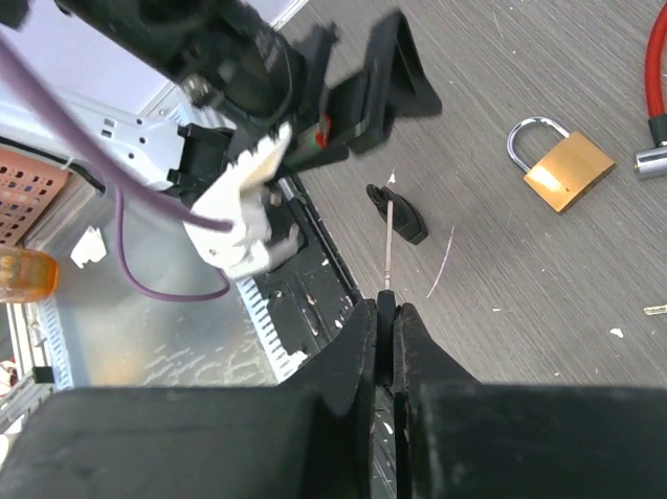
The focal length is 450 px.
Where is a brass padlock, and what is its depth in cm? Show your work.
Location: (576, 164)
Edges: (527, 183), (578, 133)
Size in pixels = sqrt((578 - 527)^2 + (183 - 133)^2) = 71 px
Real size: about 6.5 cm
Distance = focal length * real size / size in pixels = 450 * 6.5 / 71 = 41.2 cm
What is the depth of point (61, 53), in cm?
62.3
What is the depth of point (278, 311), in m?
0.545
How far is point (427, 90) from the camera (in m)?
0.303
